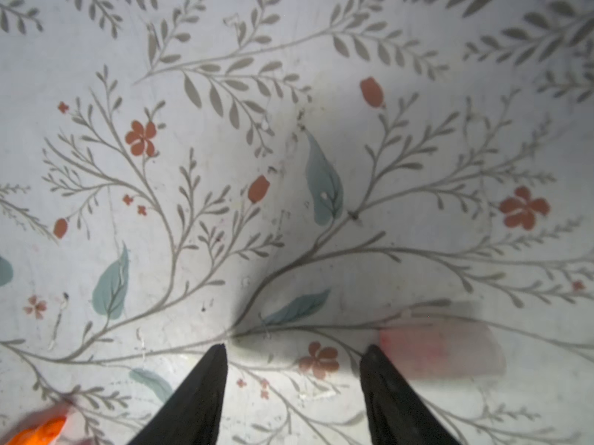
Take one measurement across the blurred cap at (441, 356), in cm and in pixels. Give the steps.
Physical span ~ 2.4 cm
Edges: (437, 321), (445, 381)
Apparent span = sqrt((445 - 437)**2 + (381 - 321)**2) = 61 px
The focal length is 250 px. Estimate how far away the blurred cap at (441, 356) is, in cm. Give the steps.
Depth = focal length * physical span / apparent span = 250 * 2.4 / 61 = 9.8 cm
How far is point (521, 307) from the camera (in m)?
0.090
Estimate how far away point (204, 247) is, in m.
0.098
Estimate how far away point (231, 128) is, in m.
0.091
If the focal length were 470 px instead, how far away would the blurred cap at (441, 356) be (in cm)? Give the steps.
Depth = focal length * physical span / apparent span = 470 * 2.4 / 61 = 18.5 cm
